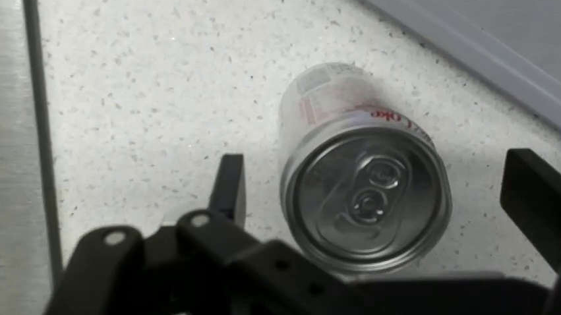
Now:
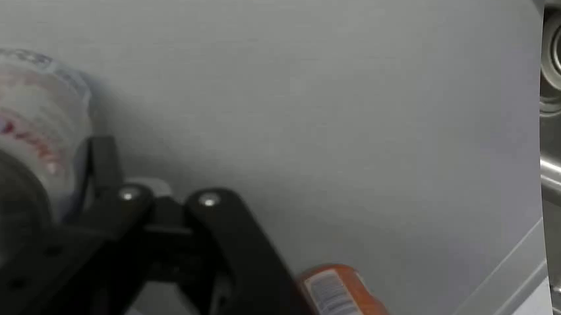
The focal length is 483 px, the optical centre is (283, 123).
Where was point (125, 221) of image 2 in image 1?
on the gripper
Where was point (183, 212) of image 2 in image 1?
on the gripper
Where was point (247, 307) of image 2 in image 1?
on the gripper
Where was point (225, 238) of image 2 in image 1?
on the gripper
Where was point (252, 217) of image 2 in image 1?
on the gripper
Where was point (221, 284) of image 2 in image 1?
on the gripper
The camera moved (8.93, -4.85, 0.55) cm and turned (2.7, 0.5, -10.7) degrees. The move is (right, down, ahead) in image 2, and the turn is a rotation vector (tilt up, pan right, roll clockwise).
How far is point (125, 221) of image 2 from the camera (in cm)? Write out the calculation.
Same point in image 1: it moves with the camera, so can't triangulate
Depth by eye ≈ 11.8 cm
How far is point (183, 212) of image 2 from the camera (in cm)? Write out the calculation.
Same point in image 1: it moves with the camera, so can't triangulate
Depth by eye ≈ 12.4 cm
